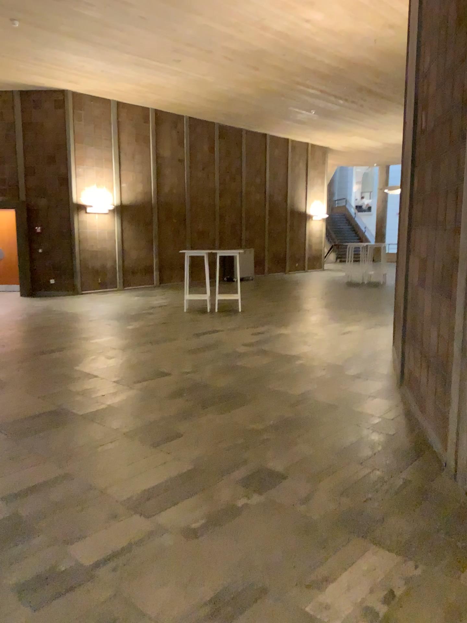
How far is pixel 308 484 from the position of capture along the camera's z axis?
316 cm

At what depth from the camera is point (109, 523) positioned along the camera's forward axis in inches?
108

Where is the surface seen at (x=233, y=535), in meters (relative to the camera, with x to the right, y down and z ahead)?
(-0.01, 1.15, 2.64)

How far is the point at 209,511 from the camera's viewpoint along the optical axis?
2867mm

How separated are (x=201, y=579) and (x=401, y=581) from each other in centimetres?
88

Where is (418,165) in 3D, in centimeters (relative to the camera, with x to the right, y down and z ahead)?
(140, -109, 393)

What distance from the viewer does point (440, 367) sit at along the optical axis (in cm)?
371

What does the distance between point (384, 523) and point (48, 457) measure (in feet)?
7.21

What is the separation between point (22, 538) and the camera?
102 inches

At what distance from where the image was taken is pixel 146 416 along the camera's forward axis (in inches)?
167

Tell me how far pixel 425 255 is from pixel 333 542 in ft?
7.90

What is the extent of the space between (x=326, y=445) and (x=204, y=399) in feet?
4.36

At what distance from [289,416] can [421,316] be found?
52.9 inches

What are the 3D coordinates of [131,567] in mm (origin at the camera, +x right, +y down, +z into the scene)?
(-475, 1184, 2385)

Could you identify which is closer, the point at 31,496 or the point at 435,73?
the point at 31,496

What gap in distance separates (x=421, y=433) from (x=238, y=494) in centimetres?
164

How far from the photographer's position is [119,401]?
4574mm

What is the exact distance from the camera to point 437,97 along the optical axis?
12.2 ft

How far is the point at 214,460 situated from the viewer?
11.5 feet
